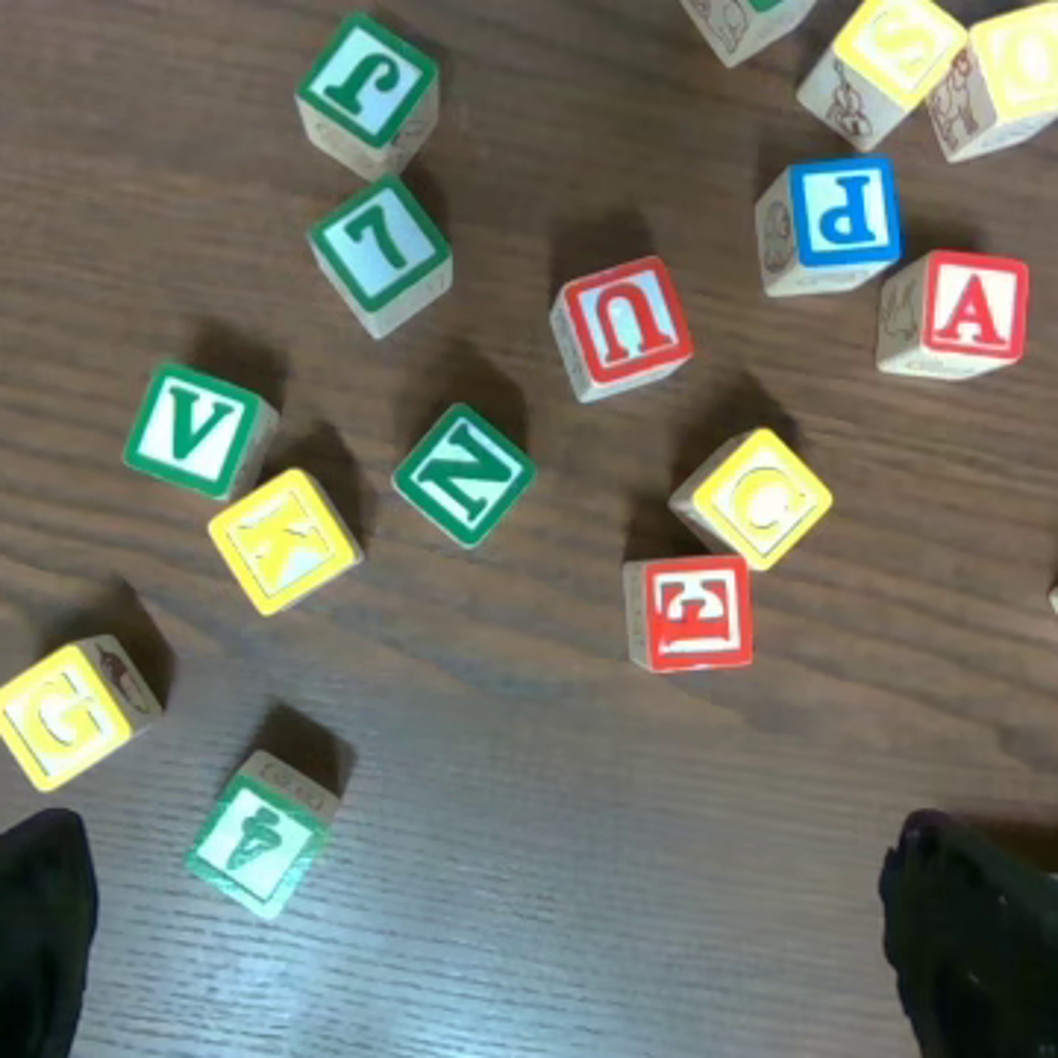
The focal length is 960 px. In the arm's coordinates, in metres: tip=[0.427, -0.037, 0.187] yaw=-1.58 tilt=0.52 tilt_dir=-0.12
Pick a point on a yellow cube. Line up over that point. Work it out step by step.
Yellow cube: at (753, 501)
Going straight down, the gripper lands at: (439, 680)
Error right in the picture: about 0.086 m
Error up in the picture: about 0.052 m
Picture right, in the arm's axes = (cos(yaw), sin(yaw)) = (cos(-1.58), sin(-1.58)) = (-0.009, -1.000)
Picture up, in the arm's axes = (-sin(yaw), cos(yaw)) = (1.000, -0.009)
Move = error right * picture right + error up * picture up = 0.086 * (-0.009, -1.000) + 0.052 * (1.000, -0.009) = (0.051, -0.086) m
Goal = tip + move = (0.427, -0.037) + (0.051, -0.086) = (0.478, -0.123) m
Distance to move = sqrt(0.051^2 + (-0.086)^2) = 0.100 m
Lined up before the move (within 0.02 m)? 0.100 >= 0.02, so no
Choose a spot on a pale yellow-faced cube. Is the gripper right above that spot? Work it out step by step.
Pale yellow-faced cube: at (74, 706)
Going straight down, the gripper lands at: (439, 680)
Error right in the picture: about -0.097 m
Error up in the picture: about -0.005 m
Picture right, in the arm's axes = (cos(yaw), sin(yaw)) = (cos(-1.58), sin(-1.58)) = (-0.009, -1.000)
Picture up, in the arm's axes = (-sin(yaw), cos(yaw)) = (1.000, -0.009)
Move = error right * picture right + error up * picture up = -0.097 * (-0.009, -1.000) + (-0.005) * (1.000, -0.009) = (-0.004, 0.097) m
Goal = tip + move = (0.427, -0.037) + (-0.004, 0.097) = (0.423, 0.060) m
Distance to move = sqrt((-0.004)^2 + 0.097^2) = 0.097 m
Lined up (within 0.02 m)? 0.097 >= 0.02, so no
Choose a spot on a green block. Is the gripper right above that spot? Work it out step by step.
Green block: at (465, 471)
Going straight down, the gripper lands at: (439, 680)
Error right in the picture: about 0.006 m
Error up in the picture: about 0.059 m
Picture right, in the arm's axes = (cos(yaw), sin(yaw)) = (cos(-1.58), sin(-1.58)) = (-0.009, -1.000)
Picture up, in the arm's axes = (-sin(yaw), cos(yaw)) = (1.000, -0.009)
Move = error right * picture right + error up * picture up = 0.006 * (-0.009, -1.000) + 0.059 * (1.000, -0.009) = (0.059, -0.007) m
Goal = tip + move = (0.427, -0.037) + (0.059, -0.007) = (0.486, -0.044) m
Distance to move = sqrt(0.059^2 + (-0.007)^2) = 0.059 m
Lined up (within 0.02 m)? 0.059 >= 0.02, so no
